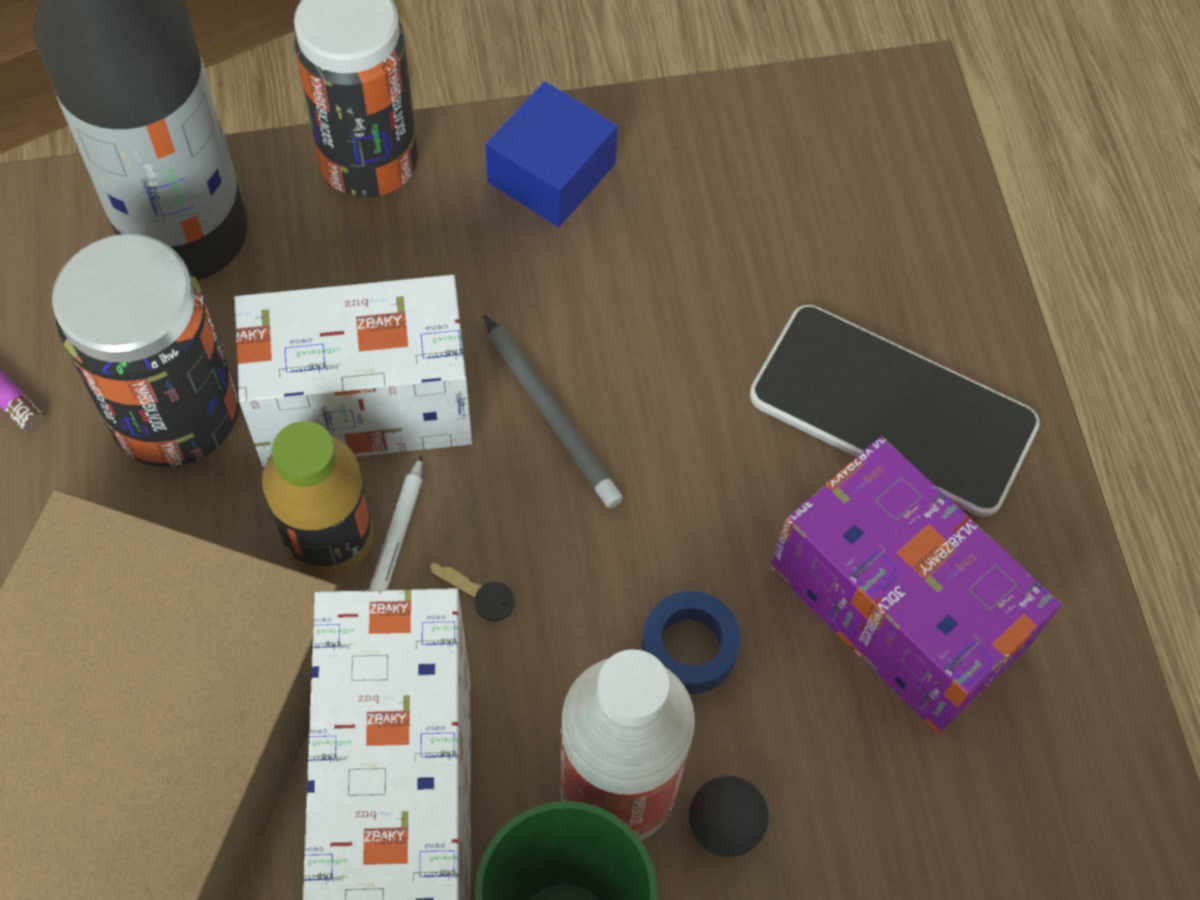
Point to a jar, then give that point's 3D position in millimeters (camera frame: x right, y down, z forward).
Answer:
[357,93], at (-132, -195, 929)

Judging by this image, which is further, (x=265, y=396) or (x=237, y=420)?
(x=237, y=420)

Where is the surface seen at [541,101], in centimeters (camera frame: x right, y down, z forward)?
(-3.5, -20.7, 101.2)

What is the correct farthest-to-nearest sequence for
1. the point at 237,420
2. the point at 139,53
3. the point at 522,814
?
the point at 237,420
the point at 139,53
the point at 522,814

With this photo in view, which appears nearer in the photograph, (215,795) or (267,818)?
(215,795)

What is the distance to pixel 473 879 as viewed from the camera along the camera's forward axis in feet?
2.801

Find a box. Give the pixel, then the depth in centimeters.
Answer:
(911,583), 85.3 centimeters

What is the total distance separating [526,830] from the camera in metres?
0.767

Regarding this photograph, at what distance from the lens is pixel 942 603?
84.9 cm

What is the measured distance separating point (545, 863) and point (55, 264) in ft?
1.519

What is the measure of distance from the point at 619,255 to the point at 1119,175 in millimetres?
1348

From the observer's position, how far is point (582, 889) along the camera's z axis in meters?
0.849

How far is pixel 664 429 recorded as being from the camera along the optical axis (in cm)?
96.5

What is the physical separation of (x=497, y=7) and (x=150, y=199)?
141.9 cm

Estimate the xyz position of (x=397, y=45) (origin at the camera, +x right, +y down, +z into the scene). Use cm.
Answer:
(-11.1, -22.1, 93.1)

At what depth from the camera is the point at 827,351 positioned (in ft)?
3.215

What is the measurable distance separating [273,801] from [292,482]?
163 millimetres

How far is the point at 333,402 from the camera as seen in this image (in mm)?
890

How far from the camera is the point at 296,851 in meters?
0.857
